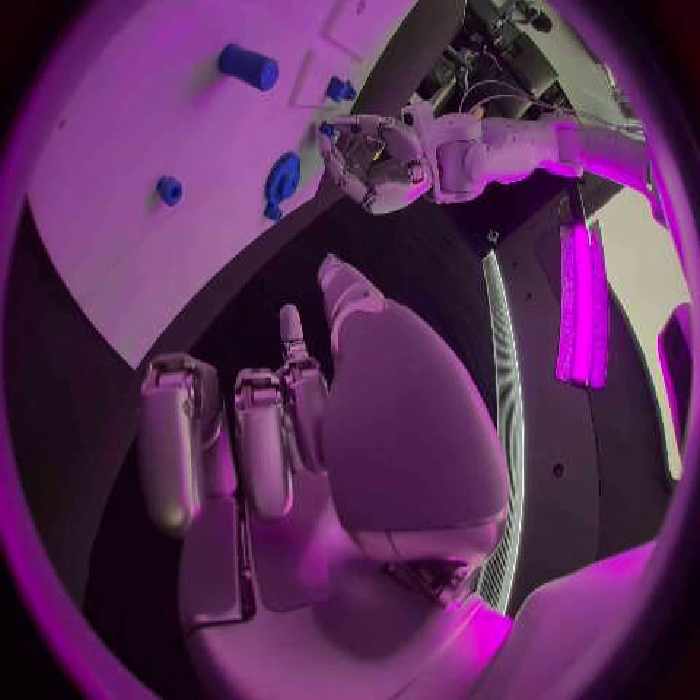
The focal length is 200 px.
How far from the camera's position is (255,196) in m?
0.194

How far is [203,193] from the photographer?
11.8cm

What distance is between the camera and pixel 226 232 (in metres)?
0.186

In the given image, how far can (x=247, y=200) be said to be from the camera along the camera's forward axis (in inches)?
7.25

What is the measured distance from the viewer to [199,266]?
0.563 ft

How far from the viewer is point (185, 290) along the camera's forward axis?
6.72 inches

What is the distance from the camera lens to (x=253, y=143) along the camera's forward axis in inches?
5.19

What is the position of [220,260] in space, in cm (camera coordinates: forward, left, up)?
(20.7, 15.7, 8.8)

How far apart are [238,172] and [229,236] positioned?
0.071 meters

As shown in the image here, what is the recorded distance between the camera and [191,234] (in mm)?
134

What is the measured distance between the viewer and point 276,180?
0.646ft

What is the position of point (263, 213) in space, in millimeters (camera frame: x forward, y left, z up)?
(234, 115, 149)

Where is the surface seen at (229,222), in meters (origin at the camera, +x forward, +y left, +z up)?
(0.180, 0.130, 0.113)
